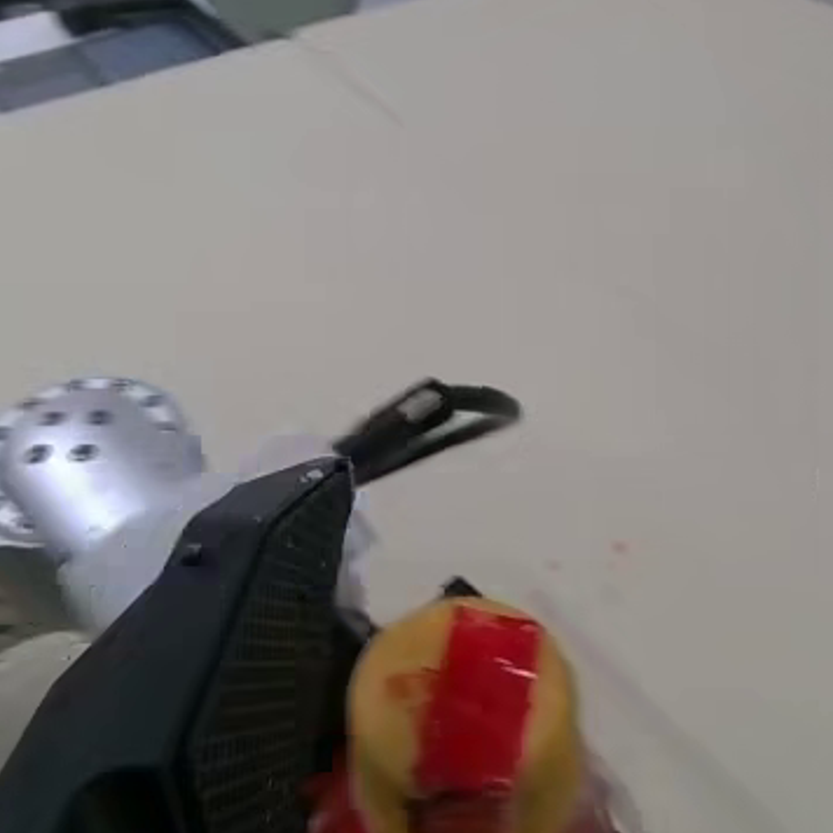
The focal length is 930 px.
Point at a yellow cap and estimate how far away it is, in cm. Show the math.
Pixel: (464, 691)
Edges: (351, 756), (575, 724)
Size in pixels = √((575 - 351)² + (756 - 724)²) = 226 px
Actual size ≈ 2.9 cm
Distance from the camera = focal length · actual size / size in pixels = 930 · 2.9 / 226 = 11.9 cm
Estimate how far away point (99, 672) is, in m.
0.065
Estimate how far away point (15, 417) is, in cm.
23.7
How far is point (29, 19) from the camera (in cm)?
102.1
